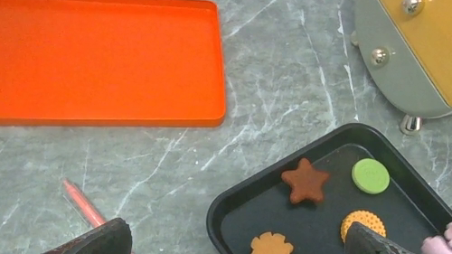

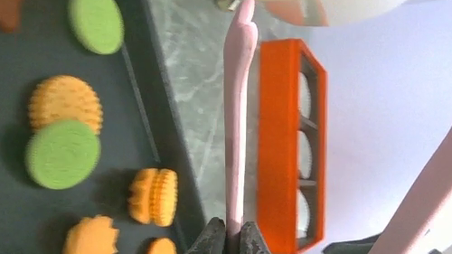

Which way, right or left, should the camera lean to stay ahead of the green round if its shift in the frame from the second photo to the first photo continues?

right

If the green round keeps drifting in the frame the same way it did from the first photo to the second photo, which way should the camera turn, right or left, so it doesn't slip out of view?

left

